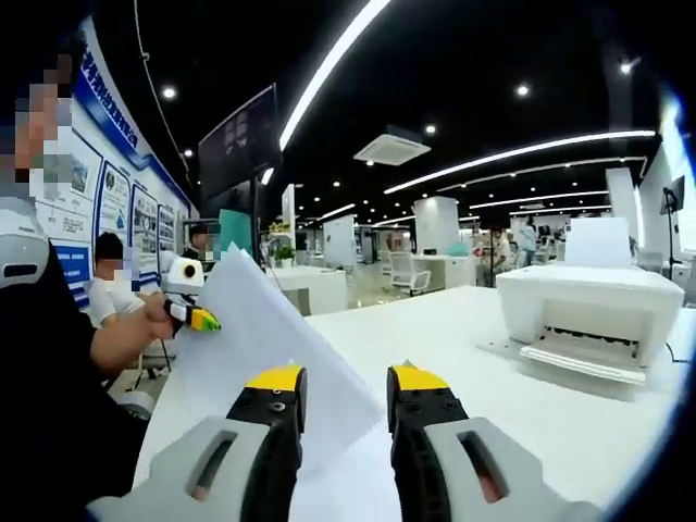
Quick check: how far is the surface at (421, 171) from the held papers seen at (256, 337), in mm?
5095 mm
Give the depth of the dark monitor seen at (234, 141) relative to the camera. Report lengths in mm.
775 mm
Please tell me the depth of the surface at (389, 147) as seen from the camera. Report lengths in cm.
305.6 cm
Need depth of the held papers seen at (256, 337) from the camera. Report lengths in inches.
9.9 in
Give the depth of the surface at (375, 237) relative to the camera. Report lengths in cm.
551.9 cm
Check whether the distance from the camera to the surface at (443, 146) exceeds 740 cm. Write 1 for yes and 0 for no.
0
